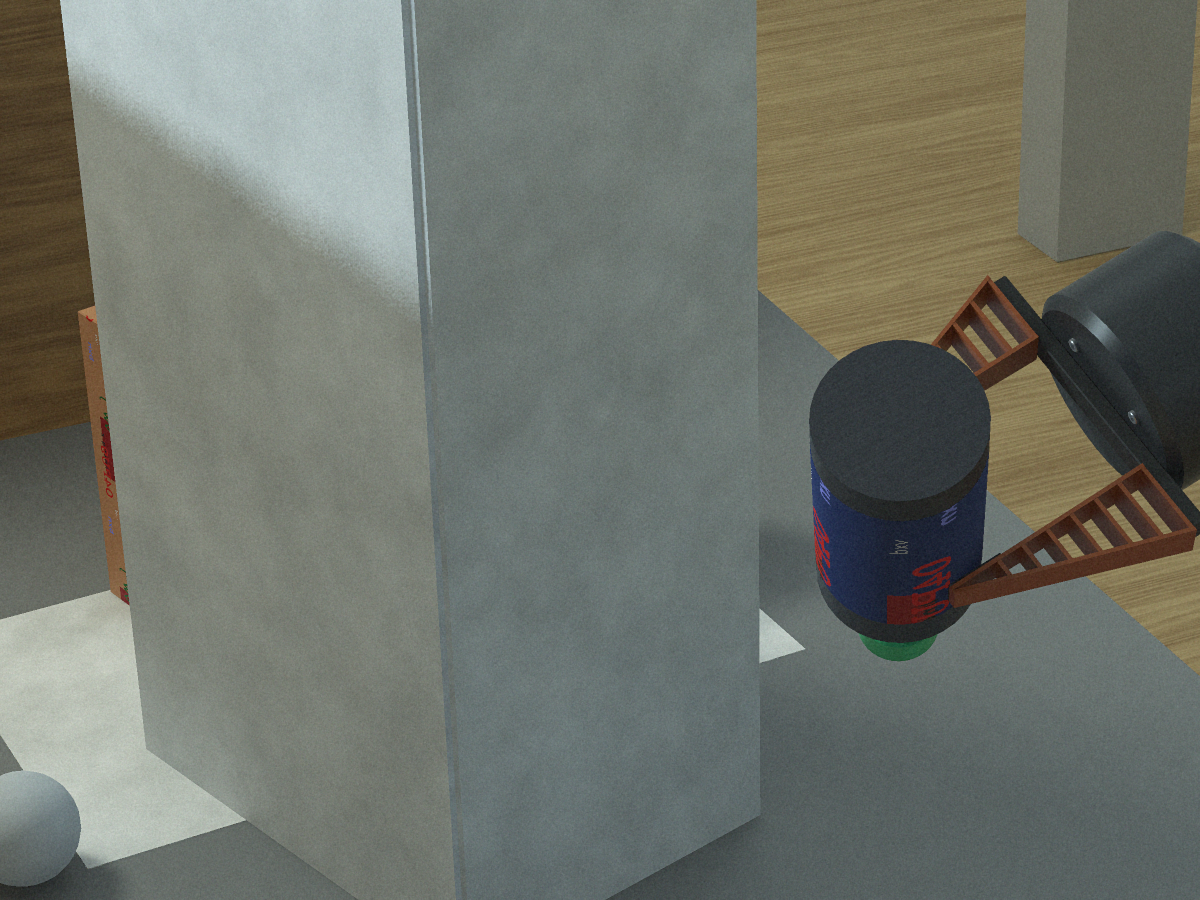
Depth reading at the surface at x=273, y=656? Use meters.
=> 1.51 m
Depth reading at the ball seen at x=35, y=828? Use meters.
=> 1.51 m
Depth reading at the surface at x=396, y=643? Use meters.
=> 1.41 m
